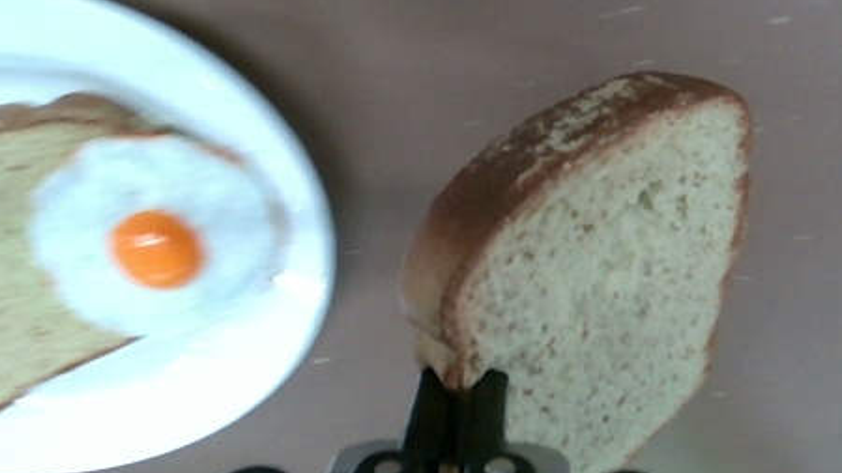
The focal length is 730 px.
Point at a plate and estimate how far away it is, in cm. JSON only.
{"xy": [275, 356], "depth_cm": 31.8}
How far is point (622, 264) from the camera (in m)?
0.177
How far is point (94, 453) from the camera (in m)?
0.322
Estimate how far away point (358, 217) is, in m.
0.334
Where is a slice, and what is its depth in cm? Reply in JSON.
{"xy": [603, 281], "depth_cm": 17.5}
